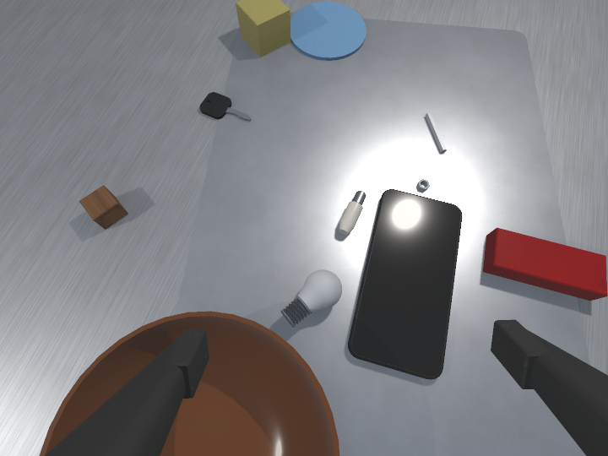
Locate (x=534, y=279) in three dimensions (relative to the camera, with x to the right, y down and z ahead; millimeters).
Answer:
(184, 41, 290)

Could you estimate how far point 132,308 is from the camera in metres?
0.29

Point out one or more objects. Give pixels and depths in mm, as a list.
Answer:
- nut (424, 182): 335 mm
- plug (352, 213): 310 mm
- bowl (230, 399): 263 mm
- bulb (314, 296): 270 mm
- phone (408, 285): 292 mm
- block (545, 264): 288 mm

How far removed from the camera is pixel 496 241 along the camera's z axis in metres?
0.29

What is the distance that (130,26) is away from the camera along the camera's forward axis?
16.08 inches

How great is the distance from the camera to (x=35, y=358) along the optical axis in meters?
0.28

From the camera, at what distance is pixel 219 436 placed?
9.99 inches

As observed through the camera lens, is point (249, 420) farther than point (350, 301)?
No

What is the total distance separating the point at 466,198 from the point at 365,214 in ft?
0.31

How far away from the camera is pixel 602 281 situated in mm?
284

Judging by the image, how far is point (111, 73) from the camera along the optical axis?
0.38 meters

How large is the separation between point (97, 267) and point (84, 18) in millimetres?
301

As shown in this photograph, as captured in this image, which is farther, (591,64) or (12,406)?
(591,64)

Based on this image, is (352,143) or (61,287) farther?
(352,143)

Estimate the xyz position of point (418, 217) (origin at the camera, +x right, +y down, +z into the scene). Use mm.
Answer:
(99, -9, 315)

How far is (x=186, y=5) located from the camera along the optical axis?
42.3cm

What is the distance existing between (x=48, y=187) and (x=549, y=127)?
0.48 metres

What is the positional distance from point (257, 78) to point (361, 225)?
0.19 m
